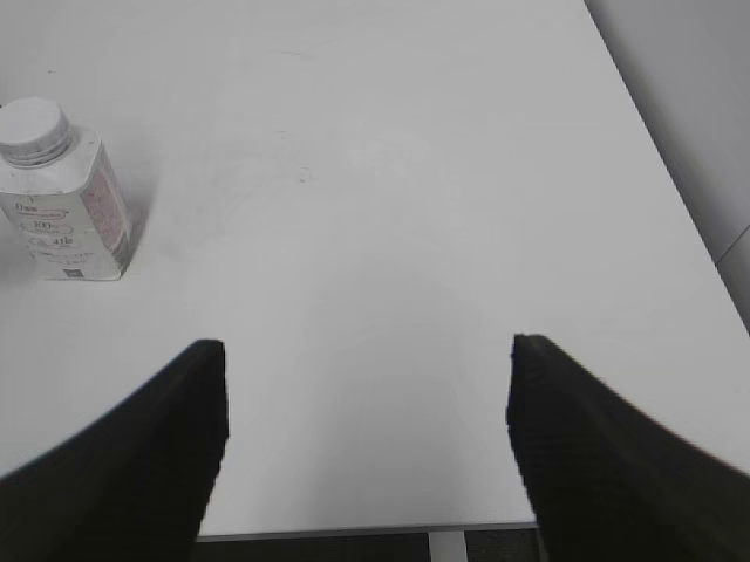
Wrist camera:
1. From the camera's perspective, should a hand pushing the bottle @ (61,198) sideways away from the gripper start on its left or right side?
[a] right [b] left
a
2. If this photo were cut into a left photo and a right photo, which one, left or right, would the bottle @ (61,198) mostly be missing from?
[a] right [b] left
a
